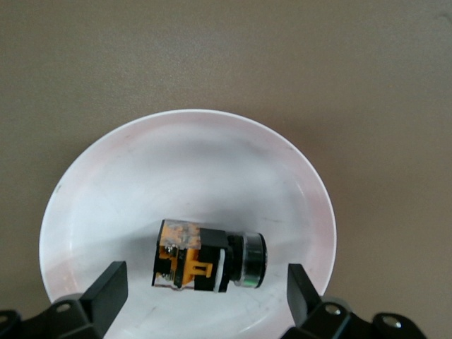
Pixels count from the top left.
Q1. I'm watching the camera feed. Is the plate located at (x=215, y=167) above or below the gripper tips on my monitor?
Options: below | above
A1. above

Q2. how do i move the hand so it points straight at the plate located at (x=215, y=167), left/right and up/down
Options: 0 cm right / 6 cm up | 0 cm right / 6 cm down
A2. 0 cm right / 6 cm up

